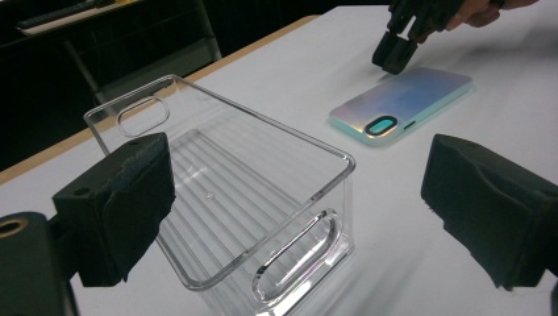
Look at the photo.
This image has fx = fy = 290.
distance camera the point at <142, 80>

Around 1650 mm

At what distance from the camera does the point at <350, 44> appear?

Around 482 mm

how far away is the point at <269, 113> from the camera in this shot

Around 354 mm

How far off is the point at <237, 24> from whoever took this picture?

Around 2360 mm

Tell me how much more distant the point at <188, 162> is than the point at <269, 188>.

Around 56 mm

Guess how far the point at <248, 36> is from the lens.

Around 2471 mm

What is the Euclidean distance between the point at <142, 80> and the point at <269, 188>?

Around 1672 mm

